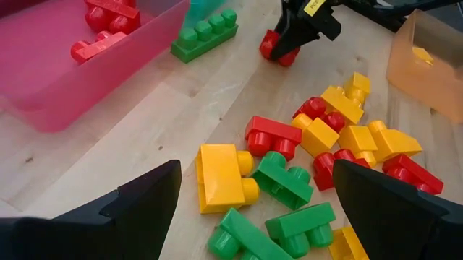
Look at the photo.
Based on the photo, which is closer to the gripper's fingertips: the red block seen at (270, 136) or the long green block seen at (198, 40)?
the red block

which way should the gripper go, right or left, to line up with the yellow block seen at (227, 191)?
left

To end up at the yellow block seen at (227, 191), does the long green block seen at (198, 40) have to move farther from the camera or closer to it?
closer

